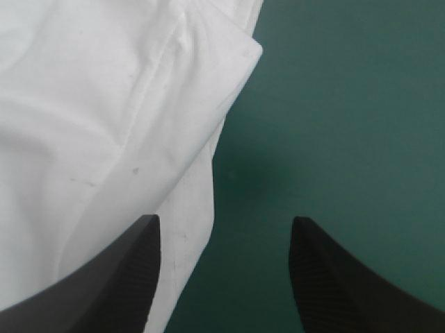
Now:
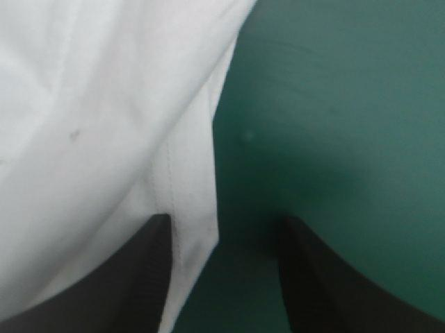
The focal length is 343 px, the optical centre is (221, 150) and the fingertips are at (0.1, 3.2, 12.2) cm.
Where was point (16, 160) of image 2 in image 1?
[101, 184]
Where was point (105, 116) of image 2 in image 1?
[152, 159]
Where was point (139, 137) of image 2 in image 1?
[171, 171]
